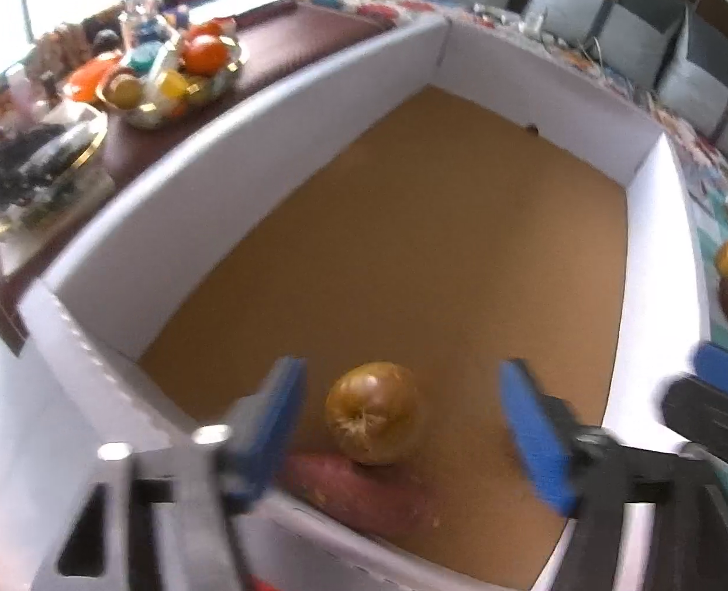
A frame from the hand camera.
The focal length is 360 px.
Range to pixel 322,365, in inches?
About 8.3in
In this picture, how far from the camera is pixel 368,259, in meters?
About 0.252m
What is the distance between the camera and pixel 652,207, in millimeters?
About 256mm
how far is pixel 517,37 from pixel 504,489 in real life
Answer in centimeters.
About 115.5cm
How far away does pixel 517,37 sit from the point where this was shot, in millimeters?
About 811mm
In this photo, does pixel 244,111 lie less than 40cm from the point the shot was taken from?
Yes
